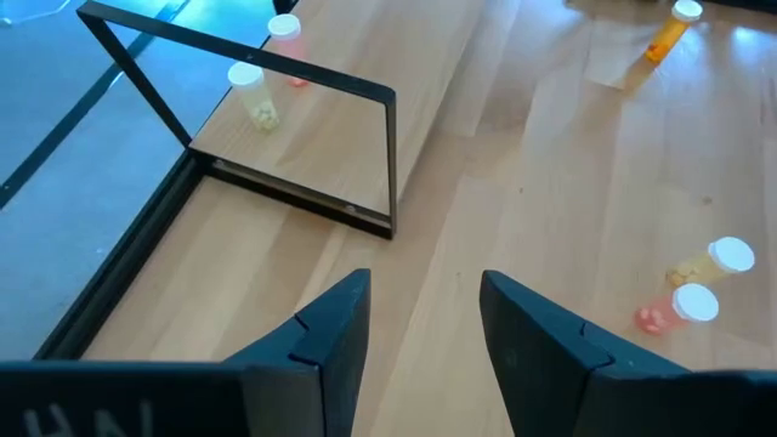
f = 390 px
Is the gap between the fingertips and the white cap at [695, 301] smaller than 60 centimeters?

Yes

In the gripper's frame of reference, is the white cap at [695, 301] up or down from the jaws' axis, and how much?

Down by 9.5 centimeters

